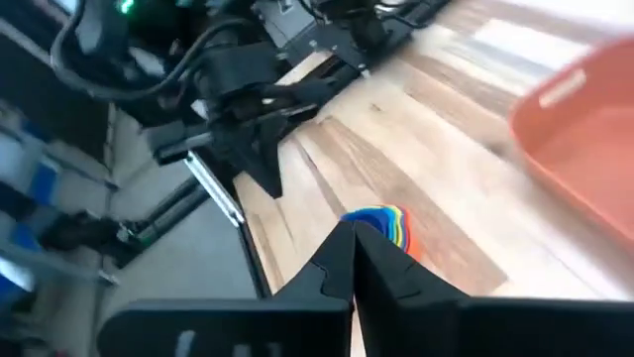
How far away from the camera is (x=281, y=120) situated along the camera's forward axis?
33.4cm

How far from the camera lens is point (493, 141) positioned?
0.378 meters

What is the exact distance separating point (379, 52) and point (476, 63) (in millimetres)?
169

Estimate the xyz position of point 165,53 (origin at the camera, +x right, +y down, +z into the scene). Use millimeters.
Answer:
(-151, -123, 308)

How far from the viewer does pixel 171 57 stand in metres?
0.312

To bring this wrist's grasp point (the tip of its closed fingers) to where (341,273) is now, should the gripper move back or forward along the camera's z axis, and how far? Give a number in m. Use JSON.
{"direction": "back", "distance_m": 0.040}

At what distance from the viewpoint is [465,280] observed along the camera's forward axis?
1.018ft

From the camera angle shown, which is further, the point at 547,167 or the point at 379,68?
the point at 379,68

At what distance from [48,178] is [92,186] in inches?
15.10

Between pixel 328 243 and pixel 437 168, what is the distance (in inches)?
13.53

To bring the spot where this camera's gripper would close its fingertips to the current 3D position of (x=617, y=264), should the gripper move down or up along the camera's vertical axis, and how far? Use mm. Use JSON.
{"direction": "down", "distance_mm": 49}

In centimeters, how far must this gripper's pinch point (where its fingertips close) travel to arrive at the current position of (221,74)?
22.8

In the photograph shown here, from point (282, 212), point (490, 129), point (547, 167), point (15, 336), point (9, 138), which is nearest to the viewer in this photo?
point (547, 167)

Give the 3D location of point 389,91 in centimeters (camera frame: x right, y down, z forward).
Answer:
(10.9, -14.4, 51.8)

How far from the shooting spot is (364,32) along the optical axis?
0.546 m

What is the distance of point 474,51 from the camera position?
475mm

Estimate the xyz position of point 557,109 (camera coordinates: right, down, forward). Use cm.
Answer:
(23.2, -7.0, 31.4)

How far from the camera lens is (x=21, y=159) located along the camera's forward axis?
246.9 centimetres

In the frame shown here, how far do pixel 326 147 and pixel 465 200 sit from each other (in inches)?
9.40

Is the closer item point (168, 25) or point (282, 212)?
point (168, 25)

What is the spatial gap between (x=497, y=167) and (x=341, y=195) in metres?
0.198

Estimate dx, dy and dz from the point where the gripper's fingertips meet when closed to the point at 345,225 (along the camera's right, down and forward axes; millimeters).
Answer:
(-3, -4, -8)

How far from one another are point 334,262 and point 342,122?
47.7cm

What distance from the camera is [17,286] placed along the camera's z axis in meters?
1.913

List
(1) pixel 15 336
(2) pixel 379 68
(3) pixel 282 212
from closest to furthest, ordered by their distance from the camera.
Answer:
(3) pixel 282 212 → (2) pixel 379 68 → (1) pixel 15 336

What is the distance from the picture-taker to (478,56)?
46.5cm

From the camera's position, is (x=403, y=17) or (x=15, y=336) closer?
(x=403, y=17)
